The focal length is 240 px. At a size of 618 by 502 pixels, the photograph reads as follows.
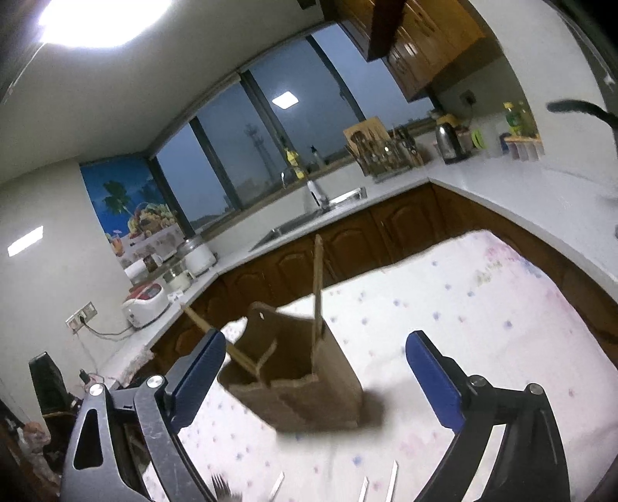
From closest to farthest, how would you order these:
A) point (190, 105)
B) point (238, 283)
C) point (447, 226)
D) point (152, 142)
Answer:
point (447, 226) → point (238, 283) → point (190, 105) → point (152, 142)

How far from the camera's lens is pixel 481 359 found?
23.6 cm

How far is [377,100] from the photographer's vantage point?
1523 mm

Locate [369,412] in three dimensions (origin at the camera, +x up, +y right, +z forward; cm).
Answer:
(-19.7, 7.4, 26.5)

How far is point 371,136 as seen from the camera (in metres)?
1.382

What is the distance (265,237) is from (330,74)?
146.9 cm

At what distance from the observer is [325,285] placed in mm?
1437

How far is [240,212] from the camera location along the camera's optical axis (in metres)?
1.995

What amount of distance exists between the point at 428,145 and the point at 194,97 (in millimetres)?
2042

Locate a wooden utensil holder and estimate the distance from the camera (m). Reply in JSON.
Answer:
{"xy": [305, 382], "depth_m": 0.227}

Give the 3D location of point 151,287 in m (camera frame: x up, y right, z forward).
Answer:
(-0.144, -1.002, 1.220)

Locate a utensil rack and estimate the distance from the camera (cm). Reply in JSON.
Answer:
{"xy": [382, 155], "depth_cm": 140.4}

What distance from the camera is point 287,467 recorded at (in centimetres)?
23.0

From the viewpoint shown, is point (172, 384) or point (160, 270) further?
point (160, 270)

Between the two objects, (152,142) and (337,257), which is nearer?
(337,257)

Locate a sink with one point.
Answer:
(299, 223)

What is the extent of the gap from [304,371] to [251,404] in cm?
8.6

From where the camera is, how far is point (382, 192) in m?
1.193

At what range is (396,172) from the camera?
145.3cm

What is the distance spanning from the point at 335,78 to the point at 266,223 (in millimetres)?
1374
